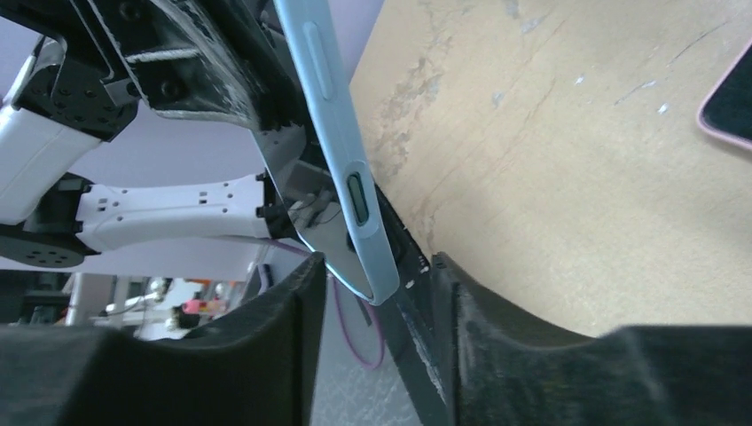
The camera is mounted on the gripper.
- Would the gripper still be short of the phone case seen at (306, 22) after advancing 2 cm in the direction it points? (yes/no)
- no
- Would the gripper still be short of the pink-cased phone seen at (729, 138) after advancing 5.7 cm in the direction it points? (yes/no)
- yes
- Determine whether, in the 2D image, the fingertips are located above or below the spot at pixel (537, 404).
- The fingertips appear above the spot at pixel (537, 404) in the 2D image.
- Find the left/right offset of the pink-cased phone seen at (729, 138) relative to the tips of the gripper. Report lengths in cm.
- 19 cm to the right, approximately.
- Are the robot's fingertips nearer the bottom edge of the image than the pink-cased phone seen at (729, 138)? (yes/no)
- Yes.
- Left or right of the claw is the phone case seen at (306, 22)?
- Left.
